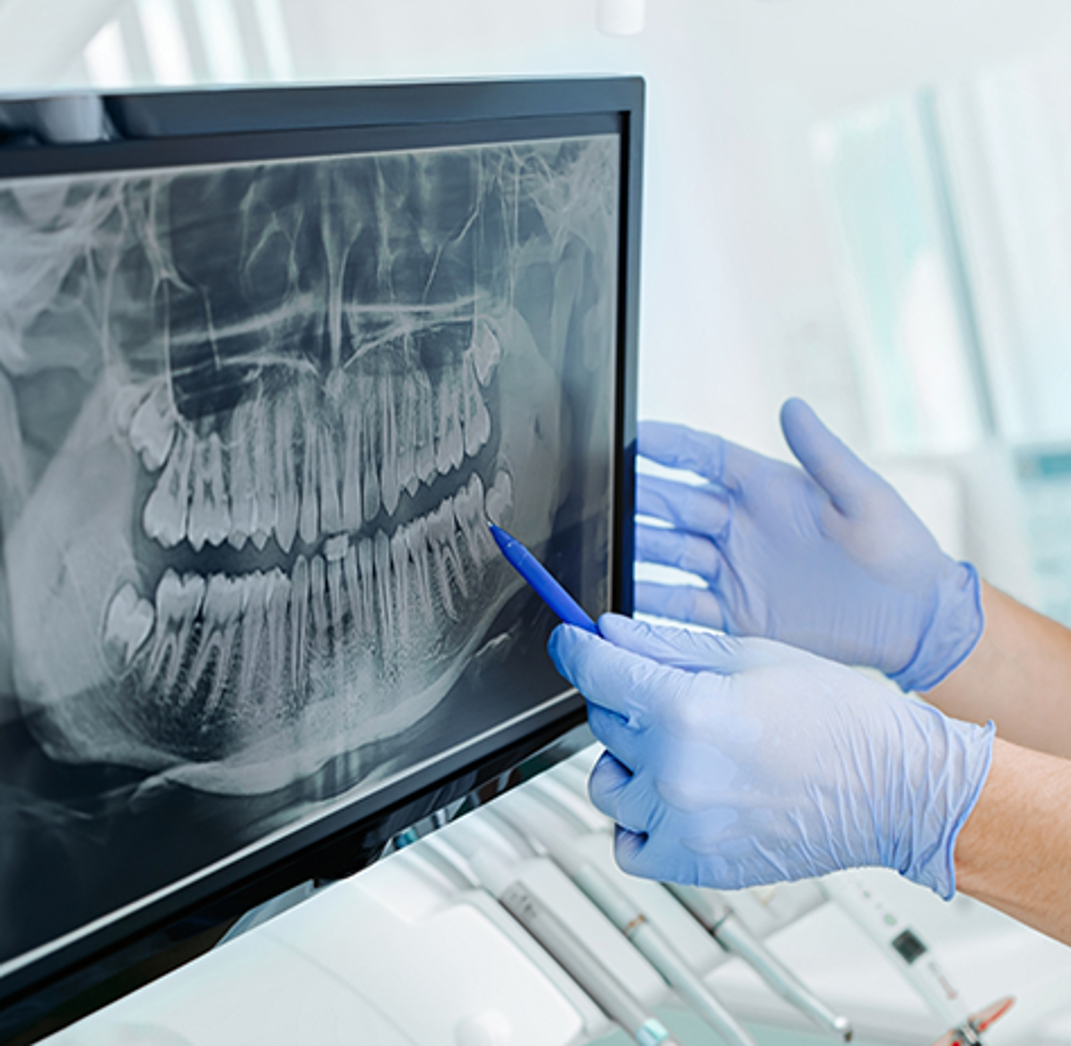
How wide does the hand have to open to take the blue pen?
Approximately 0.8 centimetres

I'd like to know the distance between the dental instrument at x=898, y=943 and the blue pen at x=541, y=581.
Approximately 29.2 centimetres

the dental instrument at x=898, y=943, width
Approximately 1.8 centimetres

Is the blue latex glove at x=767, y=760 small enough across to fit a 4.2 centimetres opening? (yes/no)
No

